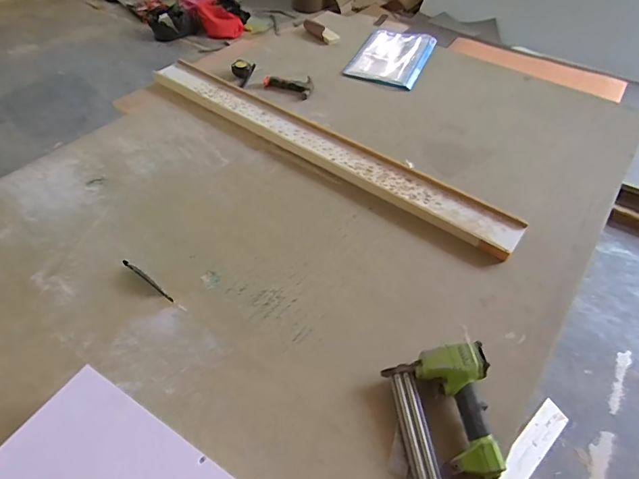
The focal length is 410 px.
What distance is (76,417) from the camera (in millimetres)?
573

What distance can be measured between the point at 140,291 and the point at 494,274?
701 millimetres

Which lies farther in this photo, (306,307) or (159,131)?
(159,131)

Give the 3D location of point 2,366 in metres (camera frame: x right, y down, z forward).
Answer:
(-0.527, 0.211, 0.681)

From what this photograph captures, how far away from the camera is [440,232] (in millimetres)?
897

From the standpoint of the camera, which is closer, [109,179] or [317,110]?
[109,179]

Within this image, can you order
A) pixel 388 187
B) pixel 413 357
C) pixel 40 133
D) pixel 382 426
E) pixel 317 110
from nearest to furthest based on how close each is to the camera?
pixel 382 426, pixel 413 357, pixel 388 187, pixel 317 110, pixel 40 133

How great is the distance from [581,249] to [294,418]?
71.6cm

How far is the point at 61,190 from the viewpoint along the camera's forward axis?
0.953 metres

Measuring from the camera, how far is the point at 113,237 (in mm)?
881

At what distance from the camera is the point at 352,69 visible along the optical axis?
1.353m

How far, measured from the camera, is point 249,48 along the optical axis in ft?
4.675

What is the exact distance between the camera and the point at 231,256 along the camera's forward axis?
0.859 metres

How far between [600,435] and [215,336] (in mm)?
1332

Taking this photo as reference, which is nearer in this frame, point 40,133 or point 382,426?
point 382,426

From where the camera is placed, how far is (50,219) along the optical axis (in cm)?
89.9

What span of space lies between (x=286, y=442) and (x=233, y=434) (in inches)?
3.26

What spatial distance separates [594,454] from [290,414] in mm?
1186

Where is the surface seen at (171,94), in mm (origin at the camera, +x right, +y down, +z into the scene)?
(-437, -429, 1214)

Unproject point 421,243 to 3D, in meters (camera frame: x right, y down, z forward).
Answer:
(0.224, 0.008, 0.896)

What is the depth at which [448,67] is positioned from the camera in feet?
4.572

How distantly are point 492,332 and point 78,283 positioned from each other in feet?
2.616

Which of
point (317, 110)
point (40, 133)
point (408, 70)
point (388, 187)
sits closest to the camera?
point (388, 187)
